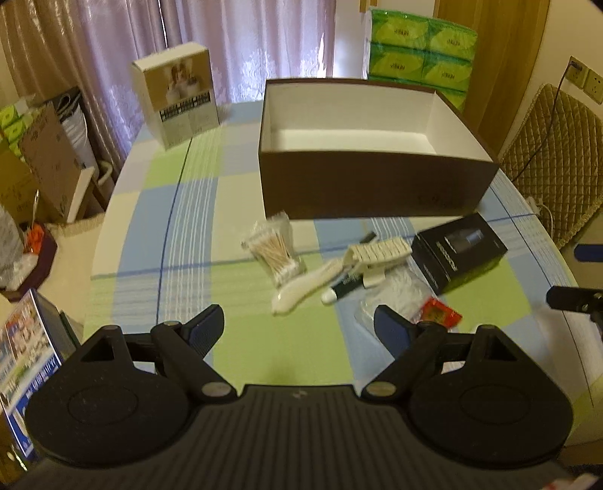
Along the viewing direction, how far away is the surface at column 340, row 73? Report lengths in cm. about 129.3 cm
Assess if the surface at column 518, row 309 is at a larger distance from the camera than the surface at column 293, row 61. nope
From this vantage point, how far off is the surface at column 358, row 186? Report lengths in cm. about 34.9 cm
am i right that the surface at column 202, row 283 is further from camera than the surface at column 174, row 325 yep
